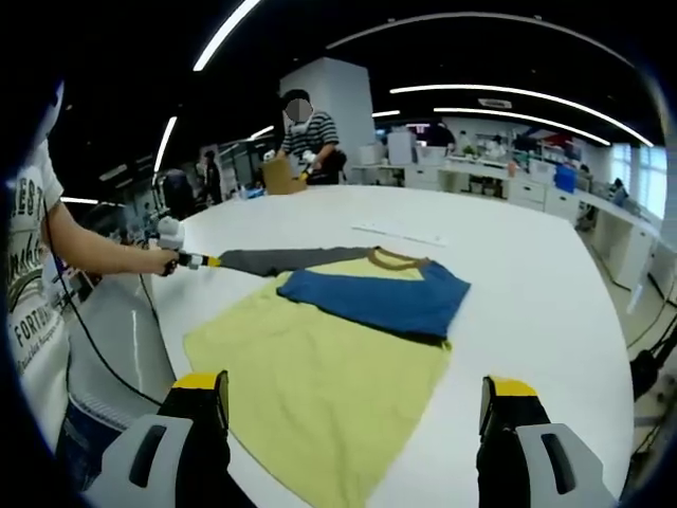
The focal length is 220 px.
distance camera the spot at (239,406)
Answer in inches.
8.2
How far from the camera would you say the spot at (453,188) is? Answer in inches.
103.3
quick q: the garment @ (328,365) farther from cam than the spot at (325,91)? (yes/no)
no
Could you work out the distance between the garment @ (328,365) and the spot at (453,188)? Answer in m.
3.007
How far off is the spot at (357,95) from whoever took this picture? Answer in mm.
2789
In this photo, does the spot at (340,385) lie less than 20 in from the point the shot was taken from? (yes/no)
yes
